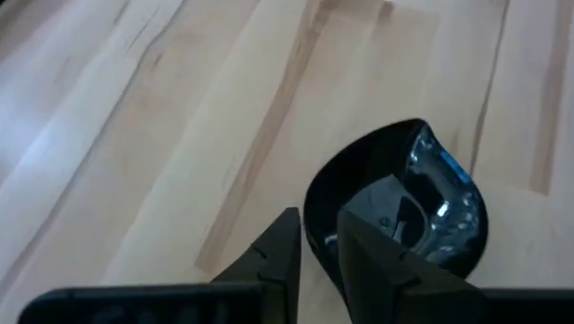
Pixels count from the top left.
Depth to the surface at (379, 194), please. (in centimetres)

15.4

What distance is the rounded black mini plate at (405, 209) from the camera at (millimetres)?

150

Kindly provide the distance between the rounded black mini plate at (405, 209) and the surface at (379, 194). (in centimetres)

1.4

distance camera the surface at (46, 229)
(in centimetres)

17.9

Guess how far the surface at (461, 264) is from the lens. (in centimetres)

13.8

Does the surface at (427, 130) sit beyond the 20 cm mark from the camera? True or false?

False

